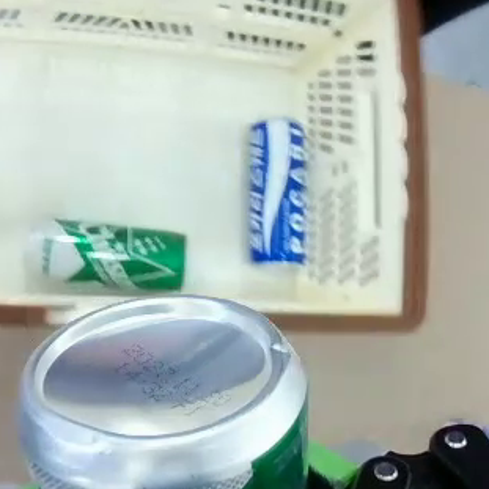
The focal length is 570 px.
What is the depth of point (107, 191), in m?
0.512
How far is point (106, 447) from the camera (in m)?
0.094
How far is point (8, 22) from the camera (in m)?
0.457
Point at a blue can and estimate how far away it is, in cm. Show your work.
Pixel: (279, 137)
Opposite edges: (277, 118), (277, 261)
Apparent size = 261 - 118 = 143 px
Real size ≈ 12.9 cm
Distance = focal length × real size / apparent size = 570 × 12.9 / 143 = 51.4 cm
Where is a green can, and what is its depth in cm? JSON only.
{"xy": [164, 404], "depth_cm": 10.1}
